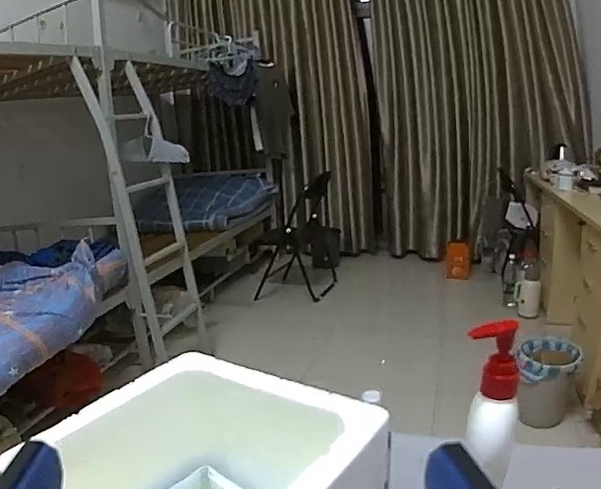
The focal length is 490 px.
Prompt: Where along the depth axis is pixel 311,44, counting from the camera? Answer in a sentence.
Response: As far as I can tell, pixel 311,44 is 3.67m from the camera.

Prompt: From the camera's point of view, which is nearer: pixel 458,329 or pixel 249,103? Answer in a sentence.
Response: Measured from the camera, the closer of pixel 458,329 and pixel 249,103 is pixel 458,329.

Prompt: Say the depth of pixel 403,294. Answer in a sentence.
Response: Pixel 403,294 has a depth from the camera of 3.06m.

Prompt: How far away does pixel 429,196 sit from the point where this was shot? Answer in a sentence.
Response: From the viewpoint of this photo, pixel 429,196 is 3.64m away.

